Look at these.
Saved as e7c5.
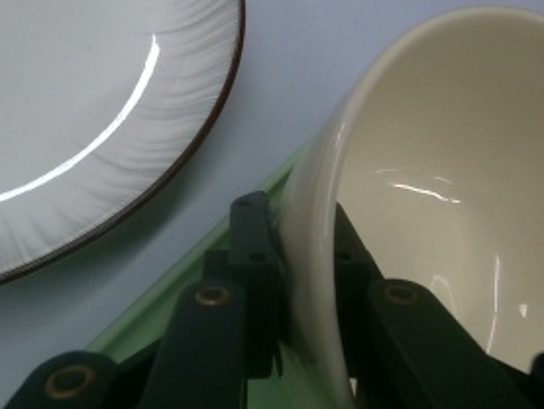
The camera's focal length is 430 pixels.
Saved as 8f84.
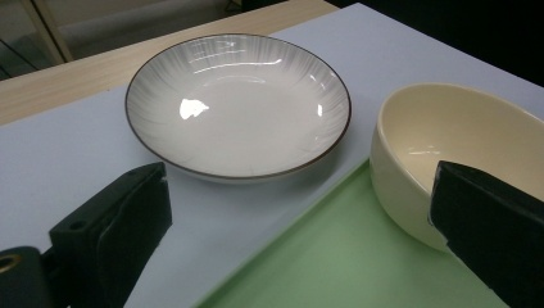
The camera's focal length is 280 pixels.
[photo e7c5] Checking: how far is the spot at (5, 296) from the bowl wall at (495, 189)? around 14.5 cm
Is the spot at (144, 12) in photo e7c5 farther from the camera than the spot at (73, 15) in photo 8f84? no
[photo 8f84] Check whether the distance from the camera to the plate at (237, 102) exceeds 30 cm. no
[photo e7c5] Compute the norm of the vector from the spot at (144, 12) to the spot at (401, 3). around 13.2 cm
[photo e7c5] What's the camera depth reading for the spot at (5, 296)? around 10.5 cm
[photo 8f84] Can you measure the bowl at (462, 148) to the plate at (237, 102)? around 18.9 cm
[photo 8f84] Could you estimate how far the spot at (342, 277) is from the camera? around 16.8 cm
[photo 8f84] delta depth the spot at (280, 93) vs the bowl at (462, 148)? around 5.8 cm
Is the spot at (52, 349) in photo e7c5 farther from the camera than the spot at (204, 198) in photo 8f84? no
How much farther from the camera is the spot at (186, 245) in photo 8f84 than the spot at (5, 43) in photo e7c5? 5.8 cm
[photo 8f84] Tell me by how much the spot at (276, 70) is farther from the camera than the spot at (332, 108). around 4.3 cm
